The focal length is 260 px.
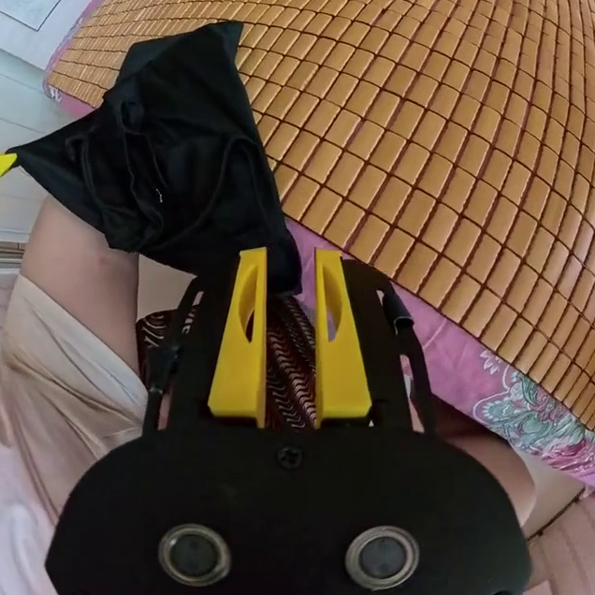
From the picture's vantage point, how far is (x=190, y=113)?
0.241m

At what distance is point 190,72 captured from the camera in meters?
0.232

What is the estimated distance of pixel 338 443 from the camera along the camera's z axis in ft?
0.174

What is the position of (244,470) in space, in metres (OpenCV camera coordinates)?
(-0.010, 0.036, 0.048)

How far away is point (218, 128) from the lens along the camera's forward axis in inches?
9.53

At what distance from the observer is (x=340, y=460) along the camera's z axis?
0.166 ft

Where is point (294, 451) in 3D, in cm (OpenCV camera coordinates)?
(0.0, 3.3, 5.2)

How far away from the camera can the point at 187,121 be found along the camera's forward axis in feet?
0.791

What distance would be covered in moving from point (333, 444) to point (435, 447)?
0.023 m

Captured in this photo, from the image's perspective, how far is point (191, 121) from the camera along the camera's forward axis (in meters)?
0.241

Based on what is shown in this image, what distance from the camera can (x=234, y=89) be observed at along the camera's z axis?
235 mm

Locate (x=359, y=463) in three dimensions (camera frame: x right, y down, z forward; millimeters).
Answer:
(13, 35, 50)

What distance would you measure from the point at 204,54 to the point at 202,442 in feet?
1.268

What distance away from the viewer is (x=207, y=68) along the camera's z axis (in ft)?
0.750
